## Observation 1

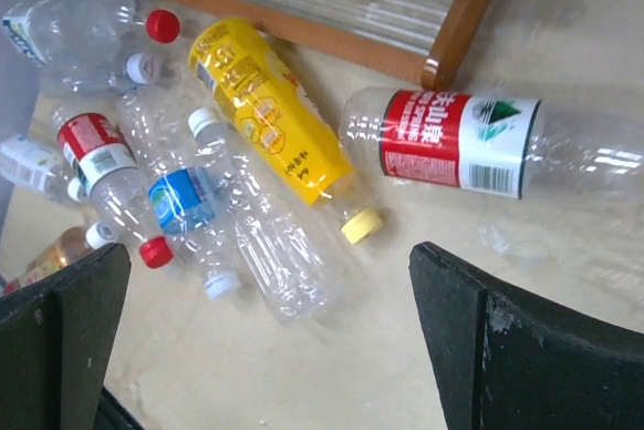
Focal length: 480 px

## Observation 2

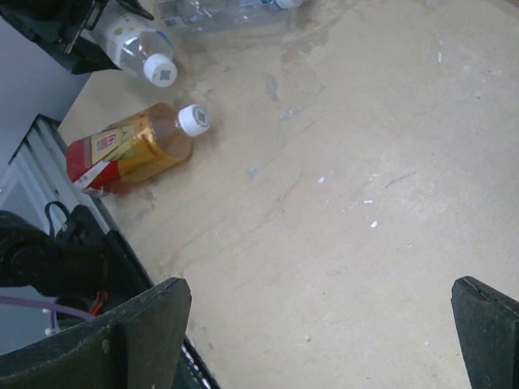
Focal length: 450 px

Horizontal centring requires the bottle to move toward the right.
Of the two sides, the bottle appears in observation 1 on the right.
